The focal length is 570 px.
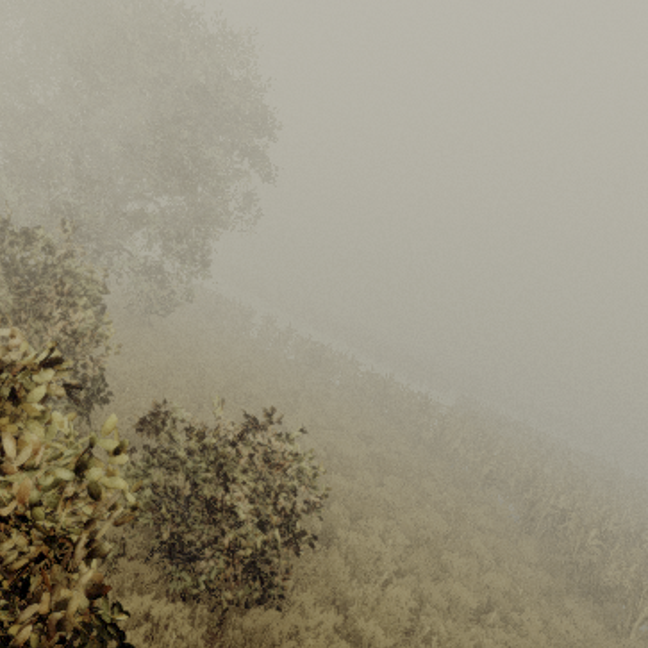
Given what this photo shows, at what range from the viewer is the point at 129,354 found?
17.4 metres

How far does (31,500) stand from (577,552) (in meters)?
17.1

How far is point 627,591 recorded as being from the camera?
16120 millimetres

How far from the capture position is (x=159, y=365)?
1734 centimetres

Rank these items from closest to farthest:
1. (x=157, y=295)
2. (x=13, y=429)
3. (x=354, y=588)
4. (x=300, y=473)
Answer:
(x=13, y=429) → (x=300, y=473) → (x=354, y=588) → (x=157, y=295)

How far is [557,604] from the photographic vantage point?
49.6 feet

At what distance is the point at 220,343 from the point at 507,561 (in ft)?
45.4

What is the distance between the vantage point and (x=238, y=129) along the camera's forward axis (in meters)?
21.3

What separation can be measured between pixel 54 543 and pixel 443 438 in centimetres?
2399

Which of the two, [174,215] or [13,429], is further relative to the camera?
[174,215]

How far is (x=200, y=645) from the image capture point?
24.8 ft

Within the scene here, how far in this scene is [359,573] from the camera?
1157 cm

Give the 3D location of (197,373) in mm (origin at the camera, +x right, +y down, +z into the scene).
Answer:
(-4333, 1558, 19256)

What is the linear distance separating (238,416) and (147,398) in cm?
276

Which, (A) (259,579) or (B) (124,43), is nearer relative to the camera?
(A) (259,579)

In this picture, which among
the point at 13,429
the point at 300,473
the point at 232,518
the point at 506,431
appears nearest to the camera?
the point at 13,429

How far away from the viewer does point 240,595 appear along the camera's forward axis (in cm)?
856

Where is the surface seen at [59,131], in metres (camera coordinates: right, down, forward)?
(-11.05, -7.99, 21.73)

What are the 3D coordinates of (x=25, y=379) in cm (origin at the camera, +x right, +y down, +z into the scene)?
(-217, 39, 403)

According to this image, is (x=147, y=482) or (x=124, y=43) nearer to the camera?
(x=147, y=482)
